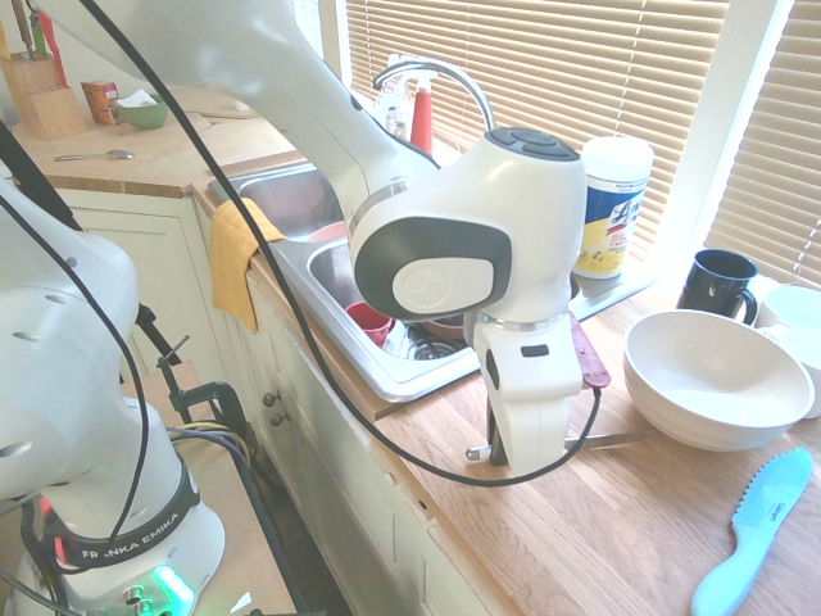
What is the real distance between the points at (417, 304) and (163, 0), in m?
0.217
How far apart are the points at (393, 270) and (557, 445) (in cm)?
19.3
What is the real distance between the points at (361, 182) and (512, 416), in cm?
21.7
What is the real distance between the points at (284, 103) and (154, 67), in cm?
11.9
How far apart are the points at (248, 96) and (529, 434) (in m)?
0.319
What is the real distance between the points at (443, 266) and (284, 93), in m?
0.171
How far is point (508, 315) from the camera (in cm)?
39.3
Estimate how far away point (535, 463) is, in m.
0.405
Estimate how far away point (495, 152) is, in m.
0.336
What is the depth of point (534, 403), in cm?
39.0
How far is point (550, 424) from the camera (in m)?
0.389
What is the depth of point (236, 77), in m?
0.314
